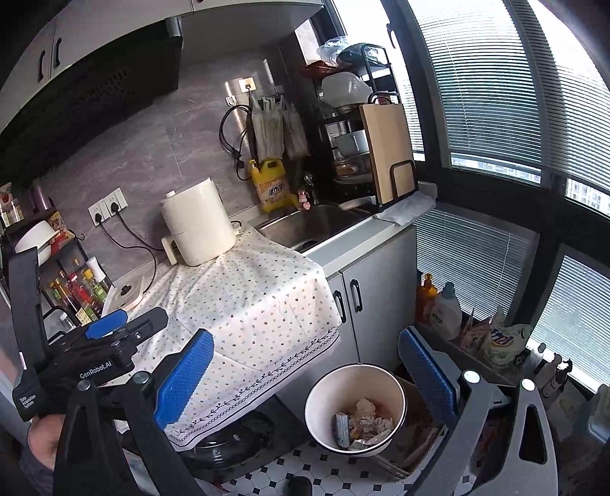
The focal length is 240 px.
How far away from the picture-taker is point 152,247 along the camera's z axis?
0.832 meters

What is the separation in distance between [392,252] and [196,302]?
583 millimetres

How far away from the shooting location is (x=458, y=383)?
0.216ft

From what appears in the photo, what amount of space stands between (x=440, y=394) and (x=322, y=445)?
47.3 centimetres

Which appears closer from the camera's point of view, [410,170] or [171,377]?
[171,377]

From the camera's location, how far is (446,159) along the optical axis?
0.600 meters

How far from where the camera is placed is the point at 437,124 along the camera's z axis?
553 millimetres

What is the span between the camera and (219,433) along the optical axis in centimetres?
62.9

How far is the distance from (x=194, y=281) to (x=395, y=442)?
0.911 metres

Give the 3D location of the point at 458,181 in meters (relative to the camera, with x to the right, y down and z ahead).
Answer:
(0.495, -0.258, 0.608)

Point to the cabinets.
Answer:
[57, 50]

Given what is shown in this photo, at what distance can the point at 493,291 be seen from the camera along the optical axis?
0.654 meters

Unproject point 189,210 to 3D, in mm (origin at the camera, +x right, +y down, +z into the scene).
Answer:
(-355, -159, 651)

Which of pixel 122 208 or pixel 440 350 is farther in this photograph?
pixel 440 350

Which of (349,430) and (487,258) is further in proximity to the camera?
(487,258)

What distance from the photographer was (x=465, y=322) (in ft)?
2.538

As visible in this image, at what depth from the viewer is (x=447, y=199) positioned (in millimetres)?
675

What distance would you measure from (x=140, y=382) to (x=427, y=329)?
3.492 ft
